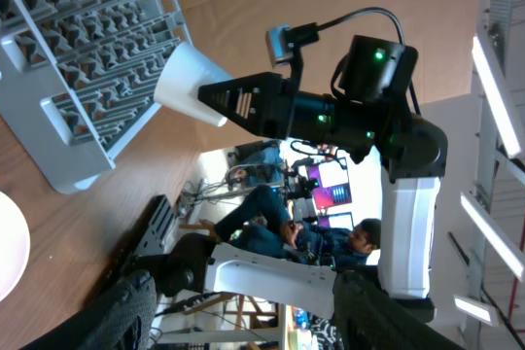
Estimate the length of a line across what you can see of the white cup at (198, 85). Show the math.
Physical span ≈ 6.4 cm
Edges: (186, 114), (209, 60)
Span in pixels = √((209 - 186)² + (114 - 60)²) = 59 px
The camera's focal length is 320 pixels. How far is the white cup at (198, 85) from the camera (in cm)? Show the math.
Depth = focal length × physical span / span in pixels = 320 × 6.4 / 59 = 34.7 cm
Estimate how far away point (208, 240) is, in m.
0.52
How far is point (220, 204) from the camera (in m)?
2.69
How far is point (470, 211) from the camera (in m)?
3.54
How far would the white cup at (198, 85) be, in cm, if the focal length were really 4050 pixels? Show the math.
Depth = focal length × physical span / span in pixels = 4050 × 6.4 / 59 = 439.3 cm
